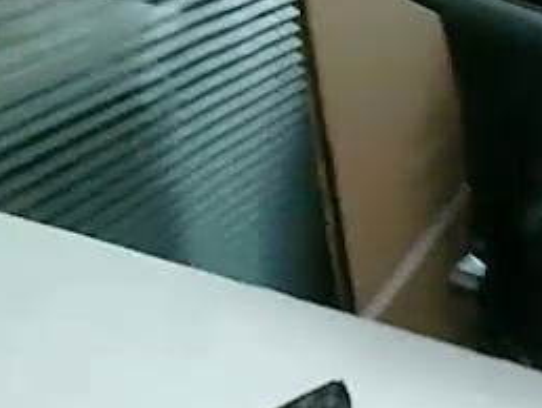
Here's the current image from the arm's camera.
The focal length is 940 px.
[request] Can you measure the leaning cardboard sheet near x=374, y=30 to the point at x=200, y=202, in millimeters?
[reply] 317
[request] Which is nearest the camera out of the point at x=414, y=70 and the point at x=204, y=169?
[reply] point at x=204, y=169
[request] How far are the point at x=414, y=70 and the point at x=204, y=169 from each other, in millimeters?
[reply] 368
[request] does the point at x=253, y=253 sit further than 2000 mm away from the lens
Write 1 for yes and 0 for no.
[reply] 0
